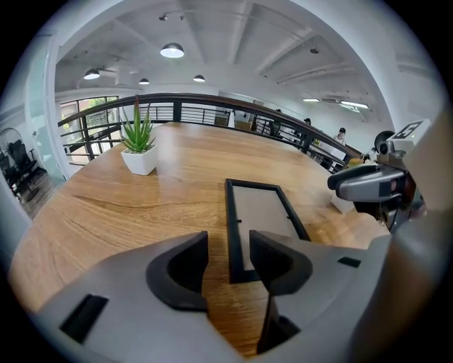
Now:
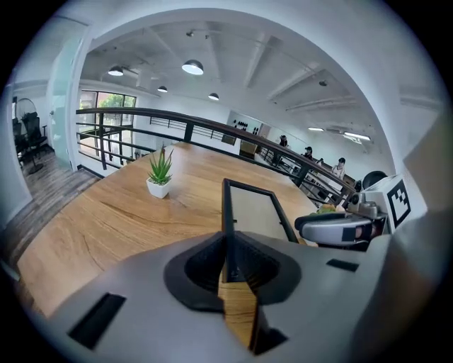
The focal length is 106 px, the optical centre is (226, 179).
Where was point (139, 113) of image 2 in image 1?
[123, 104]
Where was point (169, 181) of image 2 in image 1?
[152, 149]
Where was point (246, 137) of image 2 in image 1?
[240, 106]
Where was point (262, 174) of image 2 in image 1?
[265, 142]
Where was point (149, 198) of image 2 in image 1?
[130, 178]
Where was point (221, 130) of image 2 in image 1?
[212, 102]
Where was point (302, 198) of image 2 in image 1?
[314, 164]
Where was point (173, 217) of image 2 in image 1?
[162, 196]
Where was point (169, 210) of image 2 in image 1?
[157, 189]
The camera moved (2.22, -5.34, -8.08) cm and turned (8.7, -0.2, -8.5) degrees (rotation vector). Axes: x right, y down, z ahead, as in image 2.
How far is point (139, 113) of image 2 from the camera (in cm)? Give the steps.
Match in image 1: (123, 104)
Lens distortion: too large to triangulate
Depth ≈ 77.4 cm
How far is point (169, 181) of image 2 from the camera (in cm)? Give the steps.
Match in image 1: (152, 149)
Lens distortion: too large to triangulate
Depth ≈ 25.9 cm
